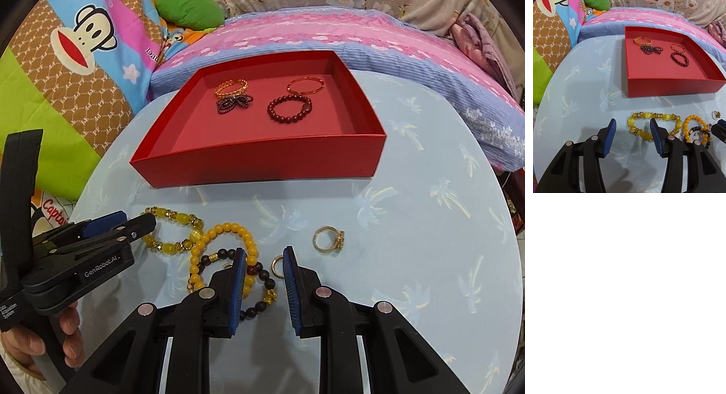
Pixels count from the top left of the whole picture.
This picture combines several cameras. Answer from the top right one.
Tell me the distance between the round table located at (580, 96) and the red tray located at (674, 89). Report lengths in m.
My estimate is 0.168 m.
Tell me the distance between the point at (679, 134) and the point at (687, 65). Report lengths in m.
My estimate is 0.184 m.
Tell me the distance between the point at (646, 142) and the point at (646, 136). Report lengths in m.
My estimate is 0.011 m.
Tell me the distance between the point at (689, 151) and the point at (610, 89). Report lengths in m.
My estimate is 0.153 m.
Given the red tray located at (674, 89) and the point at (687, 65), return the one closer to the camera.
That's the red tray located at (674, 89).
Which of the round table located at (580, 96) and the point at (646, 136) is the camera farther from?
The round table located at (580, 96) is farther.
